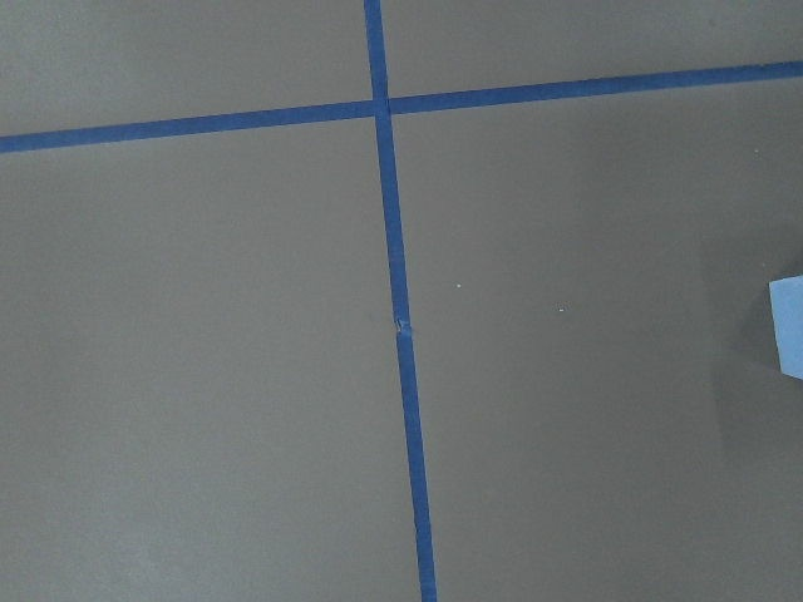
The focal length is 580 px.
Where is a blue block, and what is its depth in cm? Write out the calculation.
Position in the image: (784, 291)
Edge pixels: (786, 279), (786, 374)
Apparent size = 374 - 279 = 95 px
True size ≈ 6.0 cm
Depth = focal length · true size / apparent size = 580 · 6.0 / 95 = 36.6 cm
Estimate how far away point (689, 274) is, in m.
0.364
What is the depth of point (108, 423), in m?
0.369
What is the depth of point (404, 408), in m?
0.369
